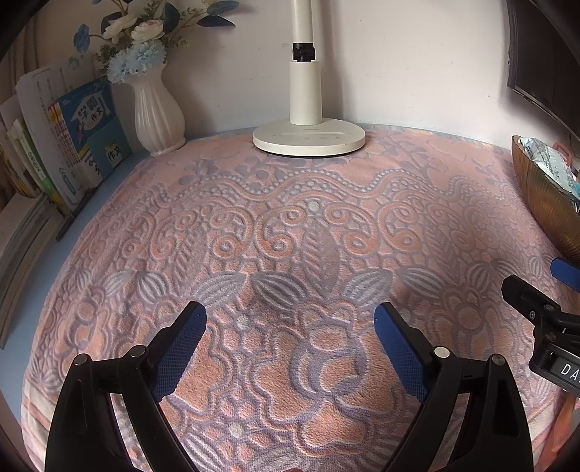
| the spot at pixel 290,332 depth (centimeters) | 12.2 |
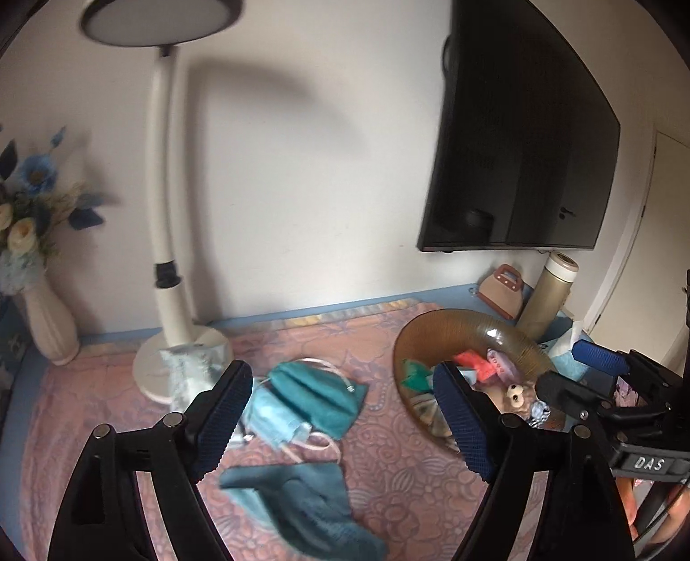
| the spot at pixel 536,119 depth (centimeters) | 34.1 |
